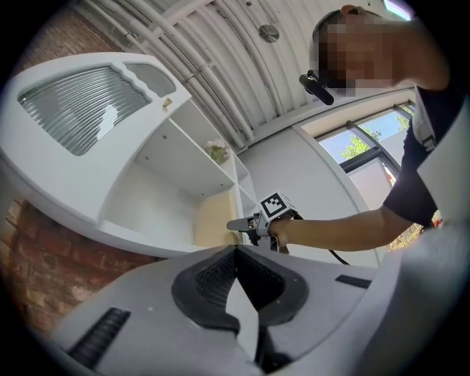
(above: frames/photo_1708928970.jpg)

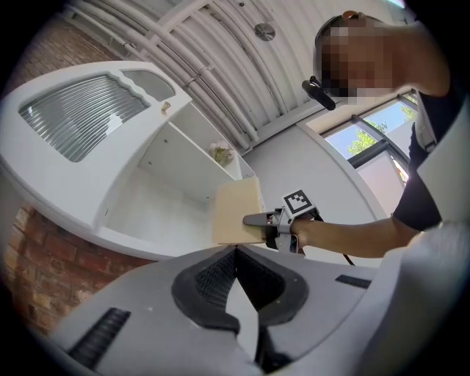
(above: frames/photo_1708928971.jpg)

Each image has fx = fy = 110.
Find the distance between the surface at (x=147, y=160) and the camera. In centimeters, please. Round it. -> 37 cm
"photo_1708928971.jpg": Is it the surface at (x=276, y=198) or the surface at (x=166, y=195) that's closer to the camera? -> the surface at (x=166, y=195)
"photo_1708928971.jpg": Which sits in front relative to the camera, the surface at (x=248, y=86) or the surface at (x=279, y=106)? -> the surface at (x=248, y=86)
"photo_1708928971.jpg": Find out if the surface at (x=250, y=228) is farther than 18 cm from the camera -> yes
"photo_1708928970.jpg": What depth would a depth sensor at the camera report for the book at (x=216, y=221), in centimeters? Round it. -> 41 cm
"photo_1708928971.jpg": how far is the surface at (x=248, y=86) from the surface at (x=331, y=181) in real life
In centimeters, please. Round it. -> 164 cm
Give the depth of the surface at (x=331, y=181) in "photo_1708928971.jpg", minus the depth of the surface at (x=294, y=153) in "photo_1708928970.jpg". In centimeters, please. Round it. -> -44 cm
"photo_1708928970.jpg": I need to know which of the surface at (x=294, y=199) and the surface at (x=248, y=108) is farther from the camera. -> the surface at (x=248, y=108)
